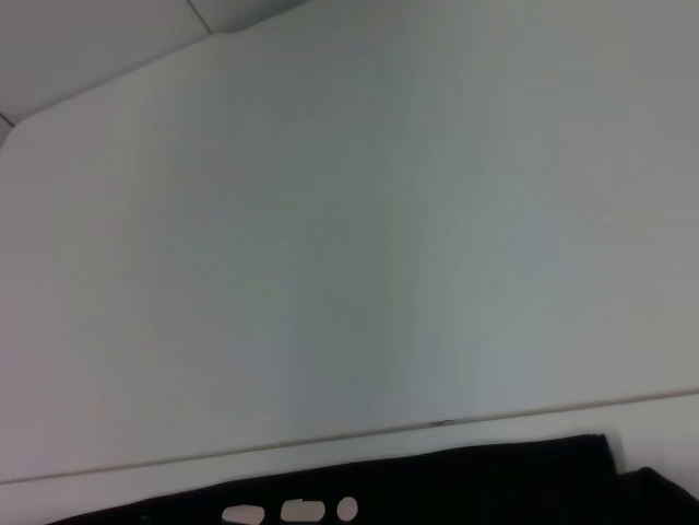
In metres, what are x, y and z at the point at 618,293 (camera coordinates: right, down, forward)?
(0.159, 0.018, 0.403)

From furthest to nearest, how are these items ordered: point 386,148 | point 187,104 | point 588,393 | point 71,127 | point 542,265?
point 71,127
point 187,104
point 386,148
point 542,265
point 588,393

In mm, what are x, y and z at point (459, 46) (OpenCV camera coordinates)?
(97, -205, 628)

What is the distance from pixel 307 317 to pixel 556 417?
8.24 inches

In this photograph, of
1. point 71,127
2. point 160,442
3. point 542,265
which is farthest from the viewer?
point 71,127

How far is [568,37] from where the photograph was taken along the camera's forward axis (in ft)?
1.845

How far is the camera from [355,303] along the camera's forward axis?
49.9 centimetres

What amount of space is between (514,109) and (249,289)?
0.874ft

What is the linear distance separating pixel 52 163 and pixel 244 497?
2.156ft

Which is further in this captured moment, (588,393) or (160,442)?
(160,442)

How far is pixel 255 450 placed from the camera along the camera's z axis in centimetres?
46.5

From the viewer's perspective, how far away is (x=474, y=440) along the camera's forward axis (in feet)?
1.285

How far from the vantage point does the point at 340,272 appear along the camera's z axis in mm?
526

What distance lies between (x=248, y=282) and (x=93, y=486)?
0.653 feet

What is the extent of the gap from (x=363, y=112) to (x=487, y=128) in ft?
0.475

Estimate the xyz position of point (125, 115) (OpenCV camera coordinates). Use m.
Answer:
(-0.312, -0.201, 0.899)

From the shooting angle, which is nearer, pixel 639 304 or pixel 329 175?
pixel 639 304

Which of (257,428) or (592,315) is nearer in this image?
(592,315)

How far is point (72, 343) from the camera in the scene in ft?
2.117

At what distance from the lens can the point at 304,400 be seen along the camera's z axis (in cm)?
46.9

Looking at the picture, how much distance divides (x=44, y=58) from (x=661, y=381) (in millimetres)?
938

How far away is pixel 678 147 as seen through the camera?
44.5cm

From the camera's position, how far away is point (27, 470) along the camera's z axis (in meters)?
0.568
